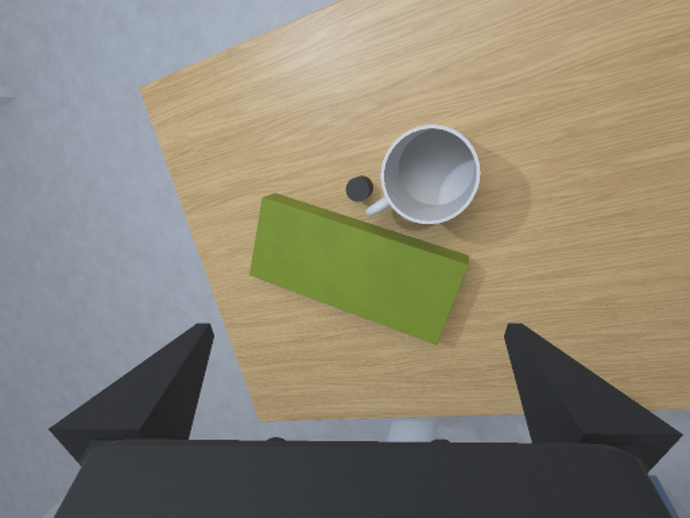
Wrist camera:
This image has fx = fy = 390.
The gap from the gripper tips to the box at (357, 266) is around 339 mm.
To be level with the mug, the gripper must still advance 328 mm.
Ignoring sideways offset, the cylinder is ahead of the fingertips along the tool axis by 325 mm.
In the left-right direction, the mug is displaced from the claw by 86 mm right.
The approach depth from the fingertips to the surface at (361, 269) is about 278 mm.
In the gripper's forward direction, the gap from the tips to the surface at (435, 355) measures 250 mm.
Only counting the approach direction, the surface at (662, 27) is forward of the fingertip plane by 325 mm.
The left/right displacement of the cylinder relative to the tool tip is 5 mm right.
